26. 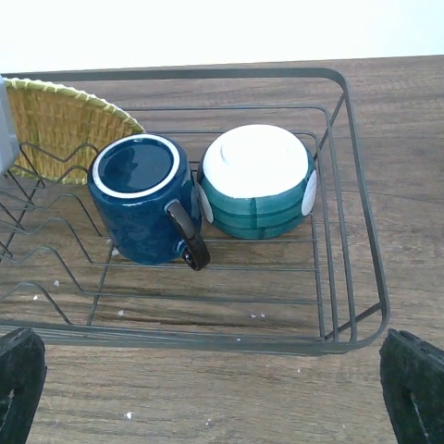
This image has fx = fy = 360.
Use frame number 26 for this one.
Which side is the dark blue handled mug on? Left.
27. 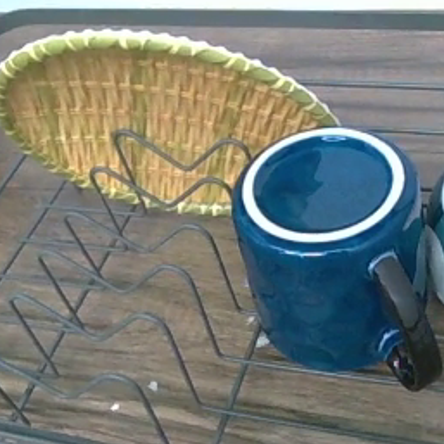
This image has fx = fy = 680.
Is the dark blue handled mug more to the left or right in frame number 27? Right.
